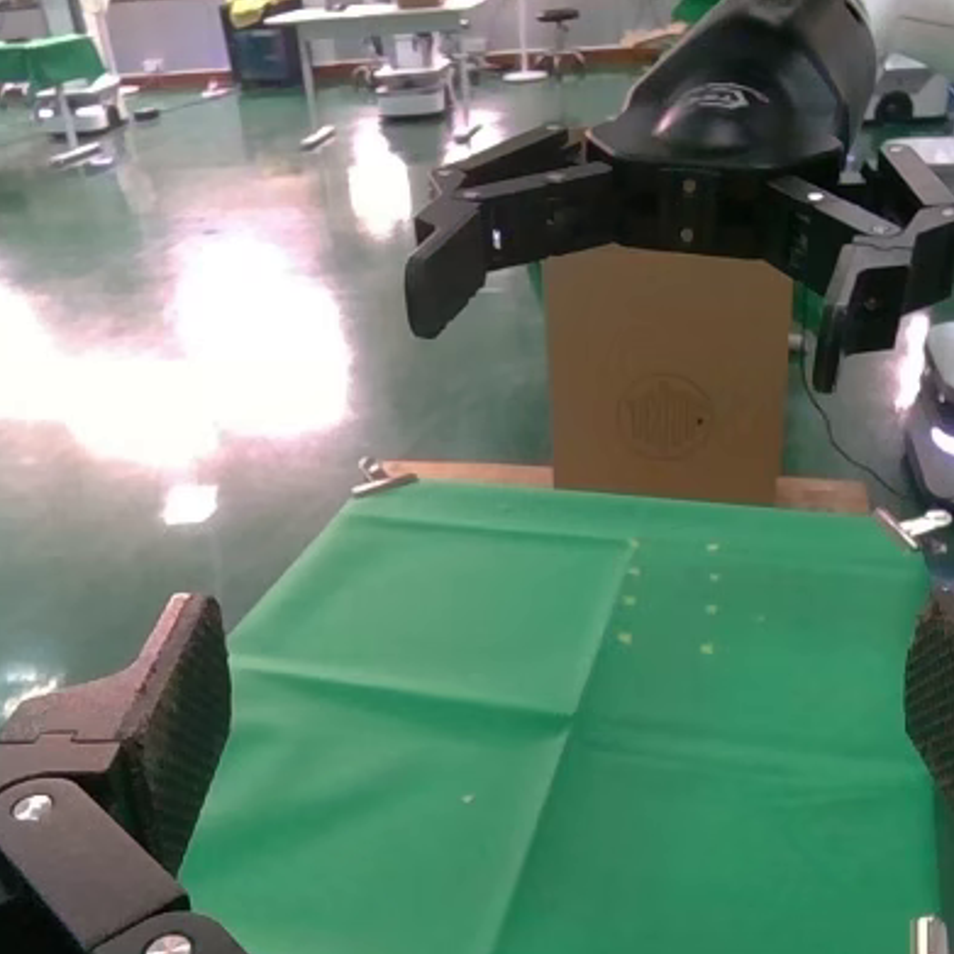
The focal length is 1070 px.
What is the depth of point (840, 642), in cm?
94.1
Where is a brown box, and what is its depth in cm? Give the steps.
Position in the image: (664, 323)
Opposite edges: (548, 364), (787, 384)
Span in the image = √((787 − 548)² + (384 − 364)²) = 240 px
True span ≈ 43.7 cm
Distance from the camera = focal length × true span / span in the image = 1070 × 43.7 / 240 = 194.8 cm
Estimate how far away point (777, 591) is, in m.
1.009
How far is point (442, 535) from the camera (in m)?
1.107
